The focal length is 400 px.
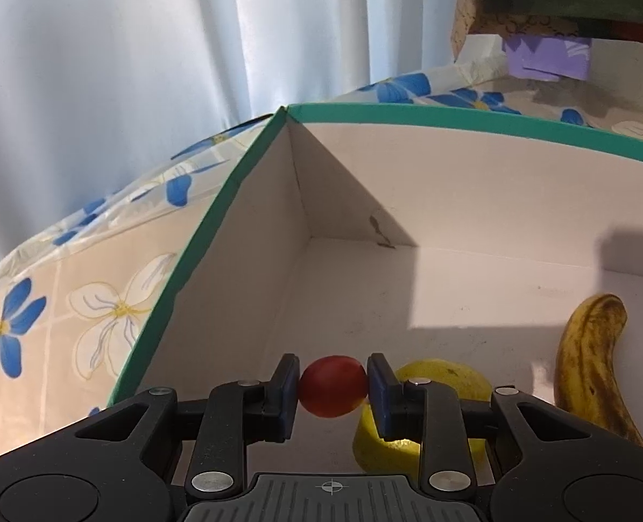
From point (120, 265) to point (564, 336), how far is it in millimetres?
324

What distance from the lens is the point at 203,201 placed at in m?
0.326

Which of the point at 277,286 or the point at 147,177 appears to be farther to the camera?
the point at 147,177

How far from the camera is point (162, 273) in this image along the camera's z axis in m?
0.289

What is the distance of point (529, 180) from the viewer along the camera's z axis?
0.682ft

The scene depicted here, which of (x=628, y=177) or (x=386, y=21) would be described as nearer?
(x=628, y=177)

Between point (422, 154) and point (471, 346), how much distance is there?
11.4 cm

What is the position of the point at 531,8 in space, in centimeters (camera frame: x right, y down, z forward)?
(16.5, -20.1, 24.0)

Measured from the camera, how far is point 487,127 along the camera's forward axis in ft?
0.632

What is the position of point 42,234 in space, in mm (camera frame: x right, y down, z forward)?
(-307, -30, 366)

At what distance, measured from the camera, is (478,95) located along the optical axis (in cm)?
40.9

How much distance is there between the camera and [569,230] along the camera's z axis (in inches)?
8.78

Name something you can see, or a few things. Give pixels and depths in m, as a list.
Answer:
- brown-spotted banana (594, 371): 0.162 m
- yellow pear (461, 377): 0.152 m
- small red fruit (331, 386): 0.125 m

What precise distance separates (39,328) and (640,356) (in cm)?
44.6

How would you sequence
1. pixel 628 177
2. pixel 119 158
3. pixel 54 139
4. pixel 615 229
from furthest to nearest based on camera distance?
pixel 119 158
pixel 54 139
pixel 615 229
pixel 628 177

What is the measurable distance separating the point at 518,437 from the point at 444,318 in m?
0.168

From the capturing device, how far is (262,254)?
21.6cm

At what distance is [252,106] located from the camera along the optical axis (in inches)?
17.45
